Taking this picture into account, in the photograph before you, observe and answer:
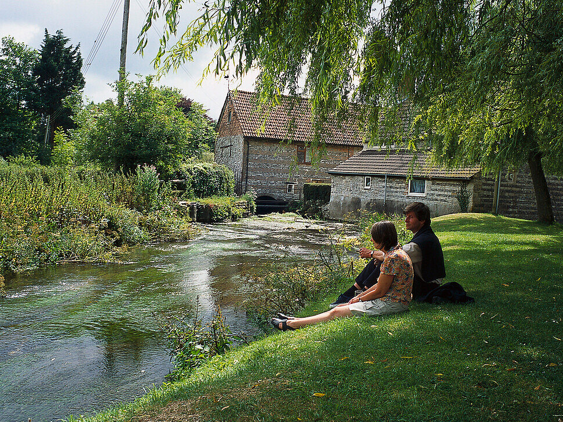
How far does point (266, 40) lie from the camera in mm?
5552

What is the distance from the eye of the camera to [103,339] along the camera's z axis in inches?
251

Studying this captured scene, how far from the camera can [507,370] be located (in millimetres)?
3901

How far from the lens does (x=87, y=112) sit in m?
22.3

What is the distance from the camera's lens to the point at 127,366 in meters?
5.50

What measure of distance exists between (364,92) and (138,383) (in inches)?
173

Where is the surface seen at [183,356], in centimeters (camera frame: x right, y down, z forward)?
(-108, 161, 528)

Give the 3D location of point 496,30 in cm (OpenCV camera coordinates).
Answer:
(294, -247, 659)

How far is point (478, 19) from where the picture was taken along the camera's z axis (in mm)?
6291

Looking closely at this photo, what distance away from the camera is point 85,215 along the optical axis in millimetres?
13470

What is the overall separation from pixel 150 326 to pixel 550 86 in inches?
239

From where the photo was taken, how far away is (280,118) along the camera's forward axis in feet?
110

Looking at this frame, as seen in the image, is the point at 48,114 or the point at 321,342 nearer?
the point at 321,342

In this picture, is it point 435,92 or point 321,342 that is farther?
point 435,92

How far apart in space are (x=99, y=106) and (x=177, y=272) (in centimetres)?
1446

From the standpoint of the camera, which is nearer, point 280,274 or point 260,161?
point 280,274

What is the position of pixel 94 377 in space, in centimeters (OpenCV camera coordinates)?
(-204, 182, 517)

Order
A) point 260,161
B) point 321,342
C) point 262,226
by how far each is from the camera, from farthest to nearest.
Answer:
point 260,161 → point 262,226 → point 321,342

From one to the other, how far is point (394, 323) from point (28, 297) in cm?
640

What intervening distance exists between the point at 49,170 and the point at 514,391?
18.1 metres

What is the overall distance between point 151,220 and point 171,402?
1366 cm

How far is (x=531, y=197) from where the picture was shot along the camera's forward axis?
23778 millimetres

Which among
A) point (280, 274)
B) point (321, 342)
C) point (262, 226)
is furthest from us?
point (262, 226)
